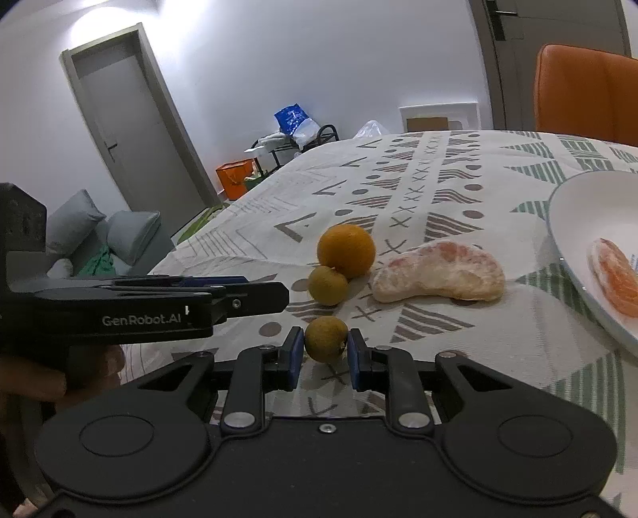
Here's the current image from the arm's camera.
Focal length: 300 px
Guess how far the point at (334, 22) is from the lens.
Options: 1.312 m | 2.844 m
1.312 m
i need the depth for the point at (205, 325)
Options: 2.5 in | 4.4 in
4.4 in
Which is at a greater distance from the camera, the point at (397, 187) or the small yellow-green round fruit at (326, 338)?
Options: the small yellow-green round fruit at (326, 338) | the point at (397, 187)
the point at (397, 187)
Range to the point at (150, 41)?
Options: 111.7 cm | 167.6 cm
167.6 cm
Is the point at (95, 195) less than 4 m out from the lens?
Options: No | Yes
Yes
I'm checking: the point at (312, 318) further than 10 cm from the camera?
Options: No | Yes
Yes
